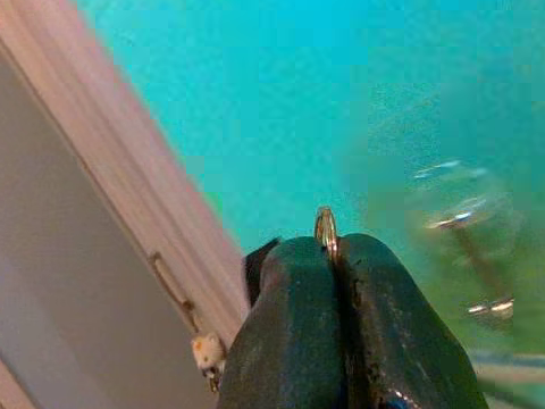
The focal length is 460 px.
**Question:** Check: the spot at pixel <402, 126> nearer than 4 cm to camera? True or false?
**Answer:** False.

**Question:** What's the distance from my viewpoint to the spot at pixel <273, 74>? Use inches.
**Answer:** Depth: 5.2 in.

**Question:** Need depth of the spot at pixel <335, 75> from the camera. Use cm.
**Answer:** Around 11.8 cm.

